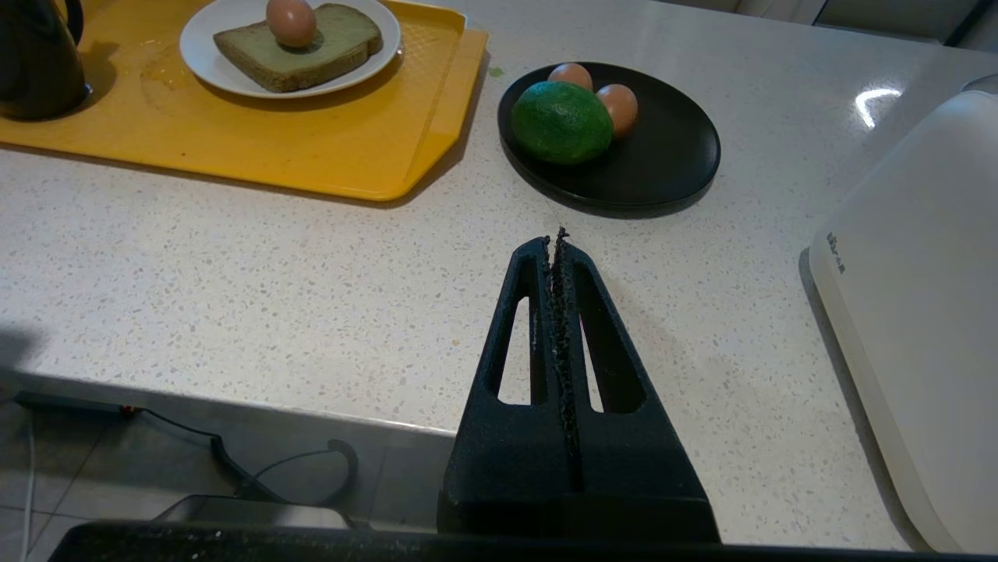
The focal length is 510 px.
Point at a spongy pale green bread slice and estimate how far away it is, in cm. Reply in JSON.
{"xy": [282, 69], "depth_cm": 41.1}
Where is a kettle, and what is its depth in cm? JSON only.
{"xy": [43, 84], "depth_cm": 37.9}
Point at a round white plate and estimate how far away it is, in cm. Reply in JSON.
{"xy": [196, 53], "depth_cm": 44.5}
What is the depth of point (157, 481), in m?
0.961
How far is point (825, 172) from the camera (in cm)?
44.3
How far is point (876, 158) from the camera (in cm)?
46.3
